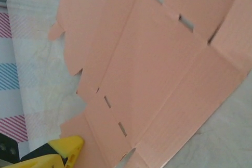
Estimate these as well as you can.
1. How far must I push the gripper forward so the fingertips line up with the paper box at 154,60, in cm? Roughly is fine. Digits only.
13
